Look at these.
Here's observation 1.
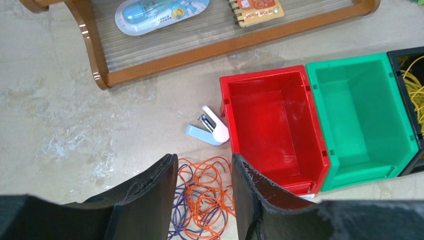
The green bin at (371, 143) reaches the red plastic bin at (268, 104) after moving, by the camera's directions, 162 mm left, 63 mm up and 19 mm forward.
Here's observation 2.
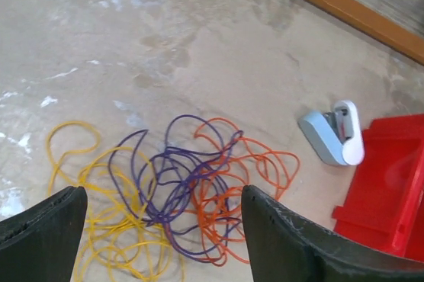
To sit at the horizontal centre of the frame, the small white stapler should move left.
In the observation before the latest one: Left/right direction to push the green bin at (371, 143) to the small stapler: left.
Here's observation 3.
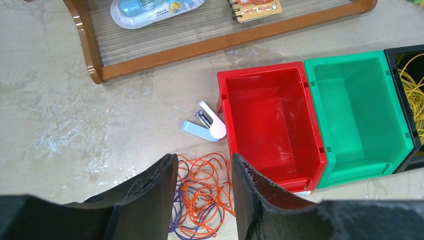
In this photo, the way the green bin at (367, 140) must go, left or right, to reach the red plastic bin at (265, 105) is left.
